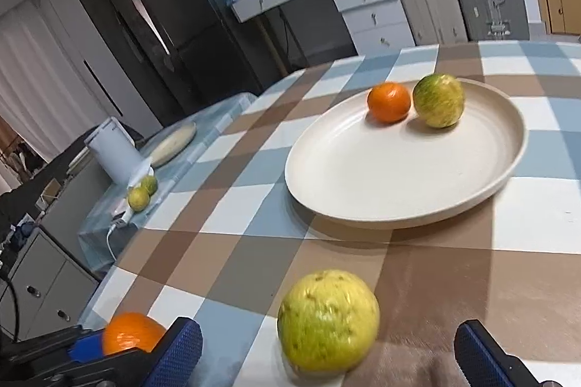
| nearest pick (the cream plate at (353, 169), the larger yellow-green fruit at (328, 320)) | The larger yellow-green fruit |
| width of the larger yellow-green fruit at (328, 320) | 46 millimetres |
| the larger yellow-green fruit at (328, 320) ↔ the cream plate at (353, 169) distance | 158 millimetres |
